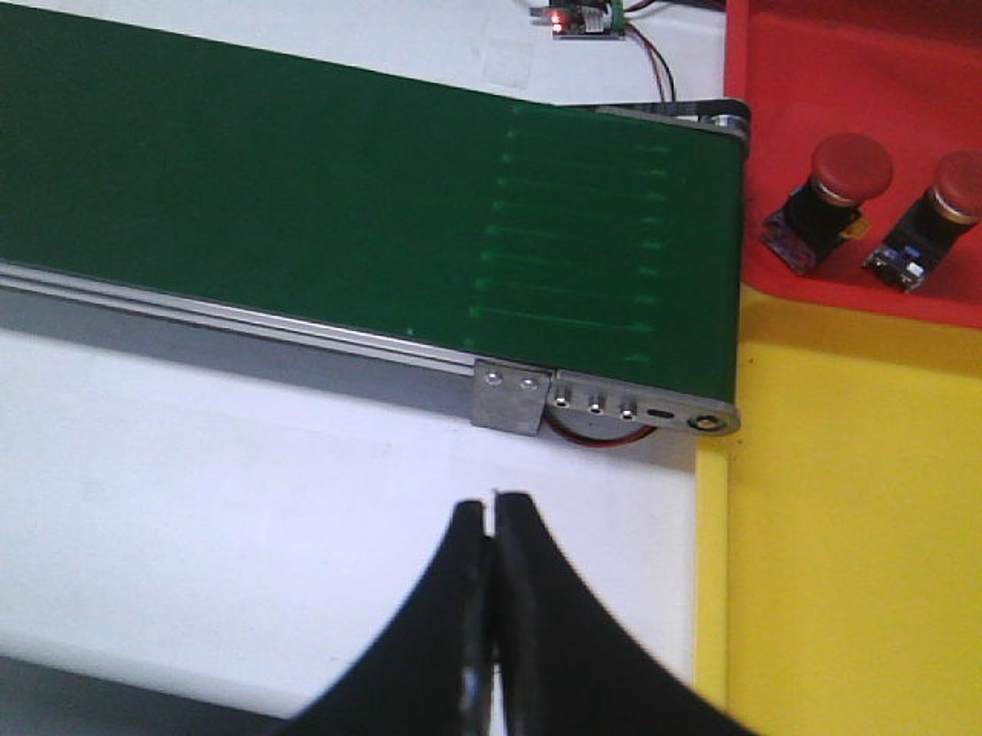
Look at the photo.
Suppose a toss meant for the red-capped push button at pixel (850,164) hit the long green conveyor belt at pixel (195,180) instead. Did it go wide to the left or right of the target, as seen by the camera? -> Left.
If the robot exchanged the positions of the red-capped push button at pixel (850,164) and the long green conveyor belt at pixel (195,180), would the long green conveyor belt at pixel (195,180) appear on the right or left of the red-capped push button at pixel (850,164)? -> Right.
